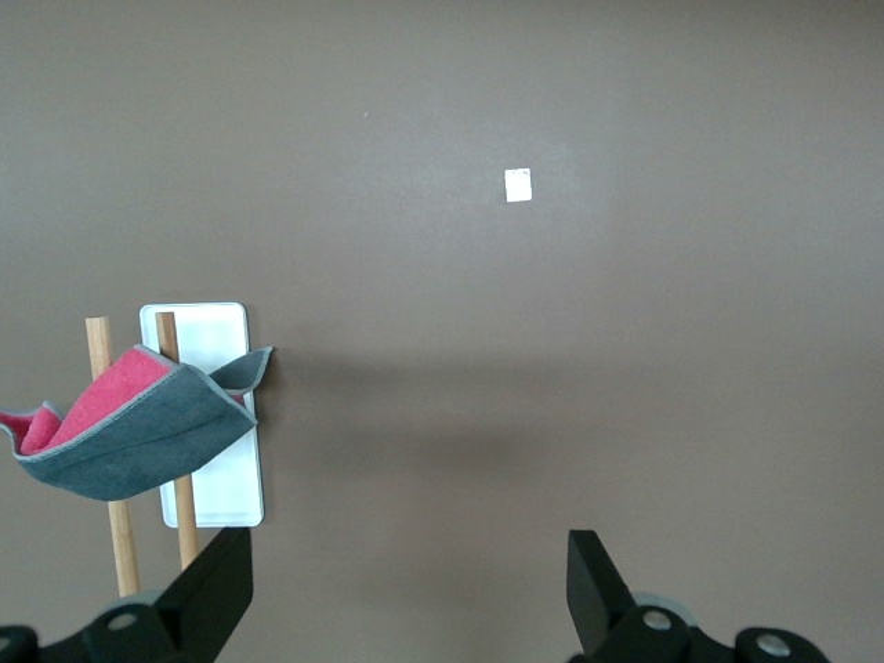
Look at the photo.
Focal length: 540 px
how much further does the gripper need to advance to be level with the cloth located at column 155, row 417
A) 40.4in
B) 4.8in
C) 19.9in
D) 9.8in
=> D
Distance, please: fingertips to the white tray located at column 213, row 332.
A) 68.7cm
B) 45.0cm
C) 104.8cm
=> B
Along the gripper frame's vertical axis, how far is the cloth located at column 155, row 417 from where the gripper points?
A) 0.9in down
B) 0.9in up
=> A
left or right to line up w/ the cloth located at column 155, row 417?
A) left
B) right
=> A
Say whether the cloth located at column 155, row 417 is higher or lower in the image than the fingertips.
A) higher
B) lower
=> A
